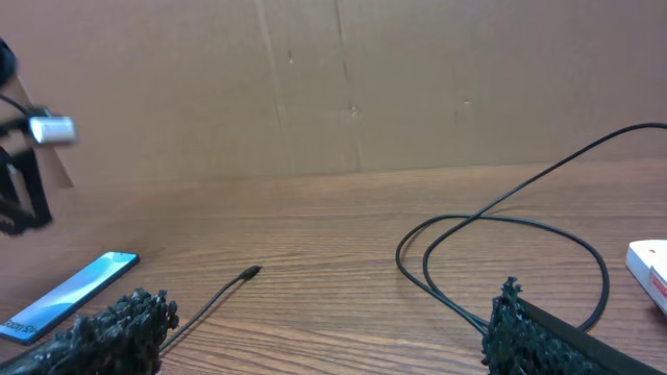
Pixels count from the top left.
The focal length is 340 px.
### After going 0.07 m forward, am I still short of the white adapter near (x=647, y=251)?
Yes

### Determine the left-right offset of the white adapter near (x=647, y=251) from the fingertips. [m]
The horizontal offset in the image from the tool tip to the white adapter near (x=647, y=251) is 0.290 m right.

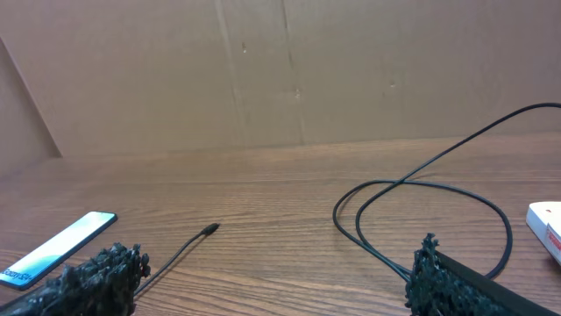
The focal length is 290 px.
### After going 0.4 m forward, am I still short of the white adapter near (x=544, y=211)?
No

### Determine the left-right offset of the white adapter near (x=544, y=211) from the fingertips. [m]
The horizontal offset in the image from the tool tip to the white adapter near (x=544, y=211) is 0.291 m right.

